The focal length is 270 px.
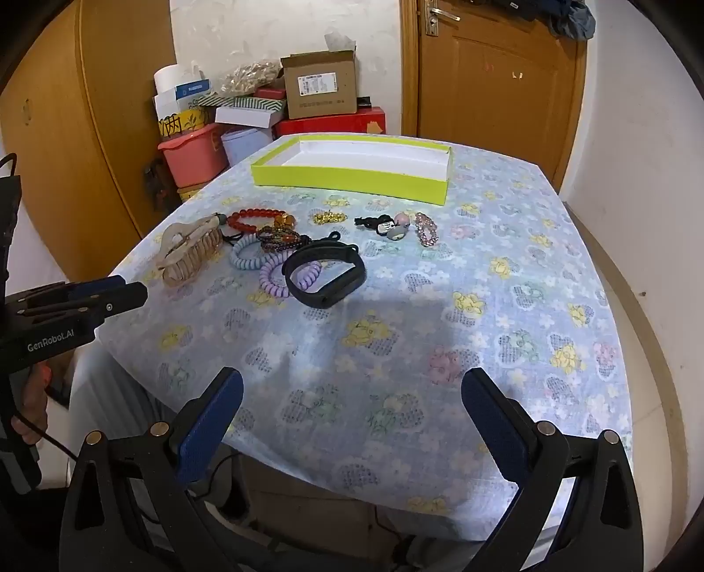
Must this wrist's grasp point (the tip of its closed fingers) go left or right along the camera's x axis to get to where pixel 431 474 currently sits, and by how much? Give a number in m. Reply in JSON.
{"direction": "right", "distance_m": 0.044}

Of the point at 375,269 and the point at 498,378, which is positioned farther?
the point at 375,269

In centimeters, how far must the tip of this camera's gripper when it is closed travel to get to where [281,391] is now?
6.0

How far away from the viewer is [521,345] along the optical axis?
6.71 inches

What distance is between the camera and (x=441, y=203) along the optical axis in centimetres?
29.7

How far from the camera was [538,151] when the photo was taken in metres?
0.933

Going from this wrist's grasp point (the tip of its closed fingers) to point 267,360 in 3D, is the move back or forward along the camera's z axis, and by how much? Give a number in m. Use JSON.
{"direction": "forward", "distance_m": 0.048}

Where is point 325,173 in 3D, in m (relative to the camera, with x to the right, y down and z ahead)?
(-0.031, -0.155, 0.319)

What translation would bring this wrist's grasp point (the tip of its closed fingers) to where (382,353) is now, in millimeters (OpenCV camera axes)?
(20, 3, 49)

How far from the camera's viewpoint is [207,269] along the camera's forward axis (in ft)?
0.809

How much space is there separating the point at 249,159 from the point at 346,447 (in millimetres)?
528

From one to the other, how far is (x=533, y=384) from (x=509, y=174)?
0.380 metres

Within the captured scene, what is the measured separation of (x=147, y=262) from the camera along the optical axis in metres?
0.267

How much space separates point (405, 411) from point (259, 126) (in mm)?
920

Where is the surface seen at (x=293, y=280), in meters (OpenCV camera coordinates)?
(-0.049, -0.012, 0.228)

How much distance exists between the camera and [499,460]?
6.8 cm

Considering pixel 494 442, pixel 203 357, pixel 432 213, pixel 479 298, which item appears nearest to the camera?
pixel 494 442

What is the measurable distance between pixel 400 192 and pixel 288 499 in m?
0.658

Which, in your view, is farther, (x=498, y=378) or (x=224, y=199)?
(x=224, y=199)

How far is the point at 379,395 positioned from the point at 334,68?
0.973m

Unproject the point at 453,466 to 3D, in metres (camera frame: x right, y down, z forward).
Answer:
(0.058, 0.096, 0.122)

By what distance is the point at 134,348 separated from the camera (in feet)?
0.599

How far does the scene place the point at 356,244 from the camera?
0.256m

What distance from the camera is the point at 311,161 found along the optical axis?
416 millimetres

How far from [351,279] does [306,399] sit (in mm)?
94

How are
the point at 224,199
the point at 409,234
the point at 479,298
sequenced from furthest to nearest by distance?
the point at 224,199 → the point at 409,234 → the point at 479,298
